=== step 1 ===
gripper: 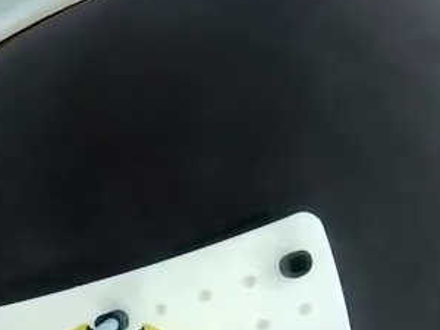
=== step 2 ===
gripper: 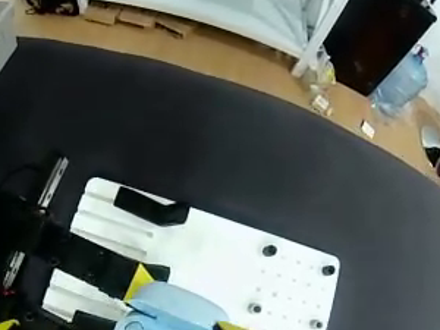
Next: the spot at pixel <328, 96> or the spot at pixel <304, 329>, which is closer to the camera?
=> The spot at pixel <304, 329> sits closer.
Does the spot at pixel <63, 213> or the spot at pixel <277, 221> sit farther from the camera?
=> The spot at pixel <277, 221> is the farther one.
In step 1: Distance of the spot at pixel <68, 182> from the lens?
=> Approximately 14.4 centimetres.
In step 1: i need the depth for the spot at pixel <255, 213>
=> Roughly 14.1 centimetres from the viewpoint.
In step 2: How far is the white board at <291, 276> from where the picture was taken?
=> The white board at <291, 276> sits about 31.2 centimetres away.
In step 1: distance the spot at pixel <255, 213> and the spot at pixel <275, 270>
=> I get 2.7 centimetres.
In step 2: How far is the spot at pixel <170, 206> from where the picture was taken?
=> 27.7 centimetres.
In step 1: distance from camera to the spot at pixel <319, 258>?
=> It's roughly 13.1 centimetres from the lens.
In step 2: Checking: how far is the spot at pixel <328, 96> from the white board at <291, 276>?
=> roughly 138.6 centimetres
